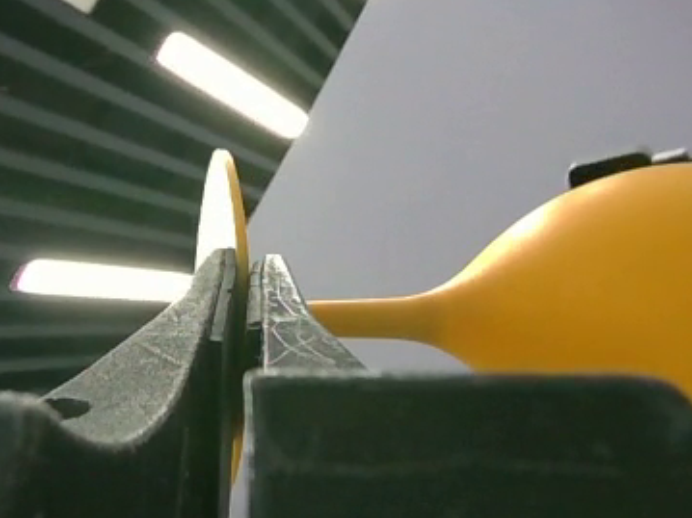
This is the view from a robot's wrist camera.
Operator: Depth to the surface at (367,131), please. In inches, please.
Robot: I'd say 34.9 inches.
Operator: Depth to the surface at (66,54), please. In inches, please.
Robot: I'd say 75.3 inches.
Operator: Depth to the surface at (556,260), please. In inches, please.
Robot: I'd say 7.0 inches.
Operator: Depth to the surface at (224,303), please. In inches, please.
Robot: I'd say 4.4 inches.
Operator: Depth to the surface at (330,133), please. In inches, please.
Robot: I'd say 35.5 inches.
Operator: Depth to the surface at (114,164), please. In inches, please.
Robot: I'd say 91.0 inches.
